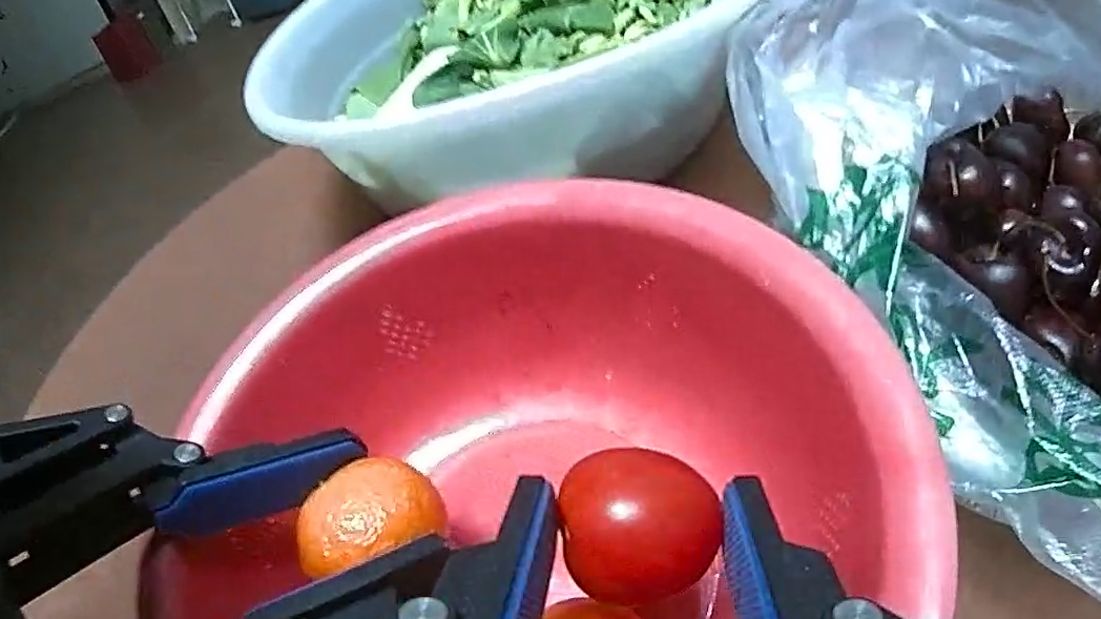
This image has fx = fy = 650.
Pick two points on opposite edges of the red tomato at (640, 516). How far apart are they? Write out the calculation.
Physical span ≈ 3.0 cm
Opposite edges: (633, 447), (650, 602)
Apparent span = sqrt((650 - 633)^2 + (602 - 447)^2) = 156 px
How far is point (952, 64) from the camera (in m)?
0.168
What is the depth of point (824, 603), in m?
0.082
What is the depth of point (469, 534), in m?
0.180
